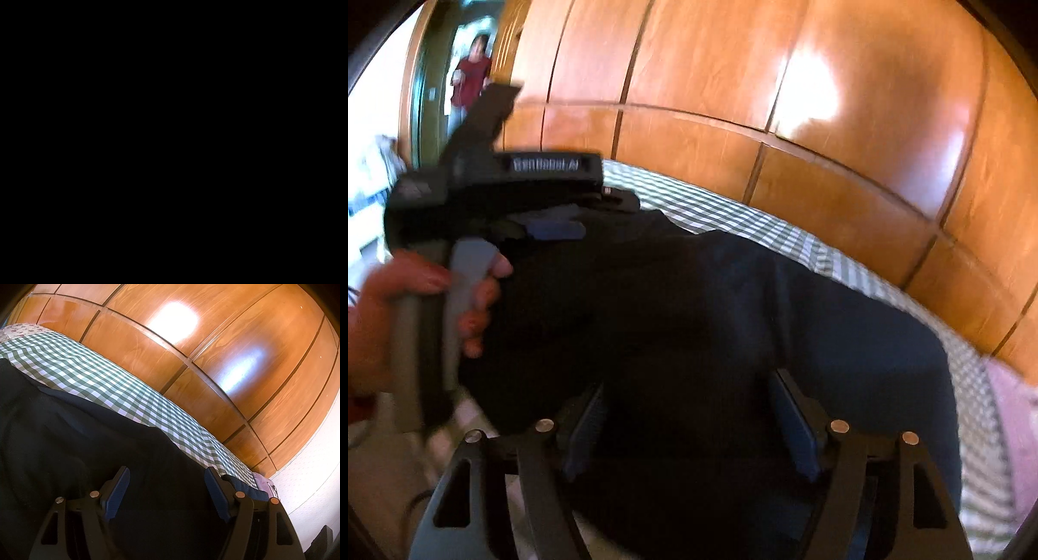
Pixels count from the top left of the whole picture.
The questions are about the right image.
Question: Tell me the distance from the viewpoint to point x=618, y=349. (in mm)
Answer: 125

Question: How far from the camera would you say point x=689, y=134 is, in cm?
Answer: 48.2

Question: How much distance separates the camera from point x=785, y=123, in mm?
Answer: 386

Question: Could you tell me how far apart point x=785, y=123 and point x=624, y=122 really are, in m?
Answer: 0.378

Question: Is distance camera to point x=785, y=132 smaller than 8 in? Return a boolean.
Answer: false

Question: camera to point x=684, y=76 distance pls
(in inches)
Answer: 16.3

